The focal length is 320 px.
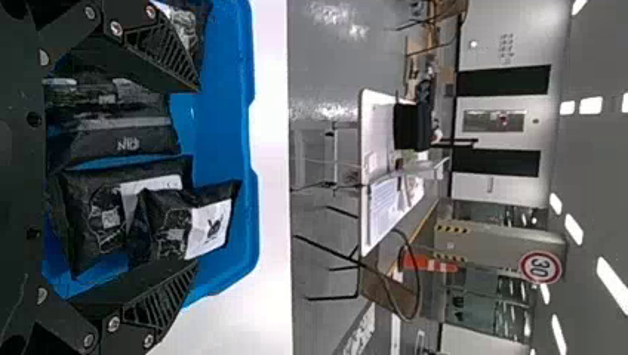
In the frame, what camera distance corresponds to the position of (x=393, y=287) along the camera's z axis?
2.196 m

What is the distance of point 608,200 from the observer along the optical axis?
182.79 inches

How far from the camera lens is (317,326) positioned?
8.270ft

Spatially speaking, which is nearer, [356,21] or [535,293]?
[356,21]

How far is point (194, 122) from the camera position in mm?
381

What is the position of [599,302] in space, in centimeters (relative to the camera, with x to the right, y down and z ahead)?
(414.7, 184.3, 463.2)

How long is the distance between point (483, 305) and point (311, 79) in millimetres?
9135

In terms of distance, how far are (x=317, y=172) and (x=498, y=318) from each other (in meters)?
8.764

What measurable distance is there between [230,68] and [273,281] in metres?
0.370

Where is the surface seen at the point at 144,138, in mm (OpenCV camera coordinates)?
(-154, -34, 288)

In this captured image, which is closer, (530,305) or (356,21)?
(356,21)

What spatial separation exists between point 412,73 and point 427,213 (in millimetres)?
3581

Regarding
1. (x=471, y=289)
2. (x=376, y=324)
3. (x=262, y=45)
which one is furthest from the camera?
(x=471, y=289)

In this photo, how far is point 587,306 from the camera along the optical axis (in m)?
5.062

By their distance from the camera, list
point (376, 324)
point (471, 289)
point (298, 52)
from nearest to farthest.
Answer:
point (298, 52) < point (376, 324) < point (471, 289)

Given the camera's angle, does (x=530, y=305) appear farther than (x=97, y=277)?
Yes

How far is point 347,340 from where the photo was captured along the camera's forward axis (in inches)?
122.84

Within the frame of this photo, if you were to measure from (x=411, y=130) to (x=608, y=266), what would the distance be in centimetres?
499.9

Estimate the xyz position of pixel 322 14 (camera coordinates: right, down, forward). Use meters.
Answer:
(0.055, -1.145, 2.246)

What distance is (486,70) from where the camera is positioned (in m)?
7.982

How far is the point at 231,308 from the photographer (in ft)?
1.553

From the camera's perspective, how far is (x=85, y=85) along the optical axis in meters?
0.243

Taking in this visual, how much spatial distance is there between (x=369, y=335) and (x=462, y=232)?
181.31 inches
